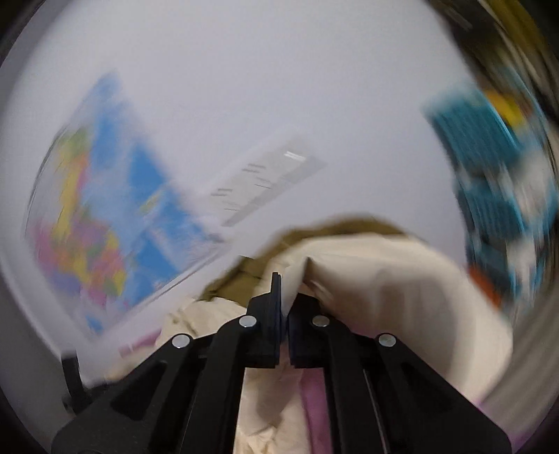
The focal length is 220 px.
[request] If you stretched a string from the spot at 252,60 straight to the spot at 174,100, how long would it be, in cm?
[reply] The distance is about 21.1 cm.
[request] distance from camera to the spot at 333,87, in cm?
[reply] Around 44.2 cm.
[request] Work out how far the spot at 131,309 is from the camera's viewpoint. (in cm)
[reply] The spot at 131,309 sits about 57.0 cm away.
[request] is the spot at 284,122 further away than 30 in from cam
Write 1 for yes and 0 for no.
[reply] 0
